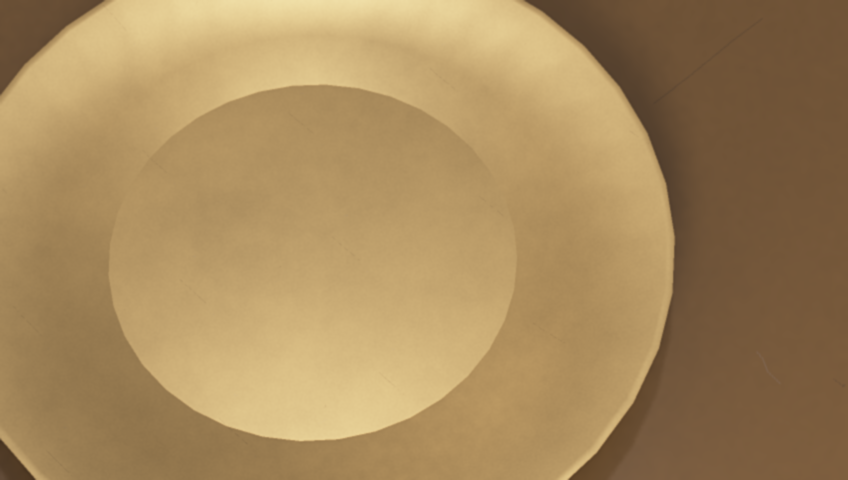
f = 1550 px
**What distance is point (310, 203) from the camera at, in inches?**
About 23.2 in.

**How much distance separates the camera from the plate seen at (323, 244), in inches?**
About 22.9 in.

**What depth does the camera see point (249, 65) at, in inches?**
About 24.3 in.

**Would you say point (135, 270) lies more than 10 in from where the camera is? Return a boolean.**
True

